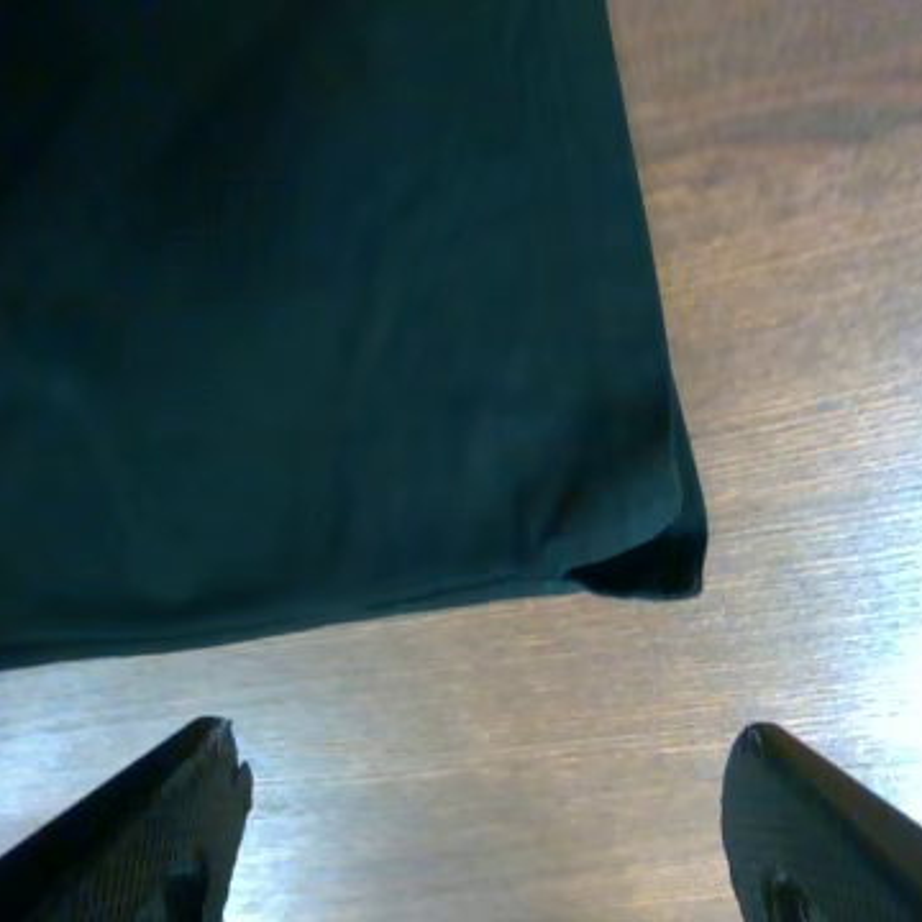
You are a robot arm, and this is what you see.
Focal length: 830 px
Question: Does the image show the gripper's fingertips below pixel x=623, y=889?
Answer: No.

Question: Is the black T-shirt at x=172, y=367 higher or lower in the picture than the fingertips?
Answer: Higher.

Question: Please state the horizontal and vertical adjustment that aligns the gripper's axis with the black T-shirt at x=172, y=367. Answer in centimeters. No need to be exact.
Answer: Left 11 cm and down 2 cm.

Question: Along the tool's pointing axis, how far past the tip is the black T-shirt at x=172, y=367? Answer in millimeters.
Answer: 211 mm.

